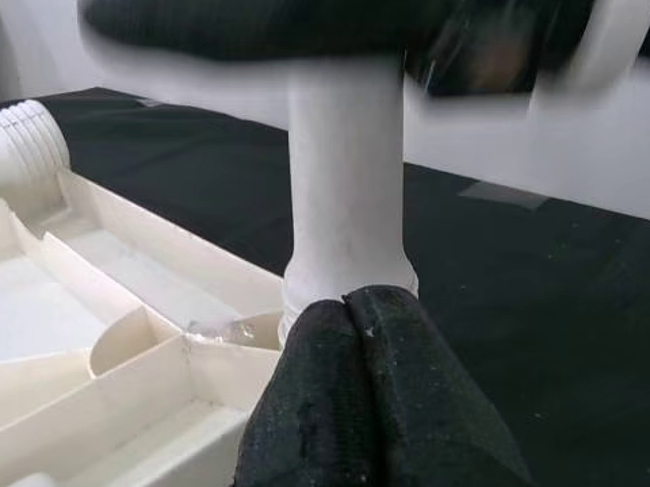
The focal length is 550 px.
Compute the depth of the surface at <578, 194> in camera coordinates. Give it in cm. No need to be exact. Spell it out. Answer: forty-one centimetres
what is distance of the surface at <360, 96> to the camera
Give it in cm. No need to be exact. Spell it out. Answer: sixteen centimetres
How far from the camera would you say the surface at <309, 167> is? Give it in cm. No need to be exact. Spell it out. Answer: eighteen centimetres
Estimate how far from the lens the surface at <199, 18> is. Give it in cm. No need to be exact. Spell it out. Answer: ten centimetres
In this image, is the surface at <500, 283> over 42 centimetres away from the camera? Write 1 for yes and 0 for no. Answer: 0
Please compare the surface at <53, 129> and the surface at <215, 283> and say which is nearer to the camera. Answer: the surface at <215, 283>
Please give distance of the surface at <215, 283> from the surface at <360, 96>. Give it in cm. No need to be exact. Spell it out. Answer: sixteen centimetres
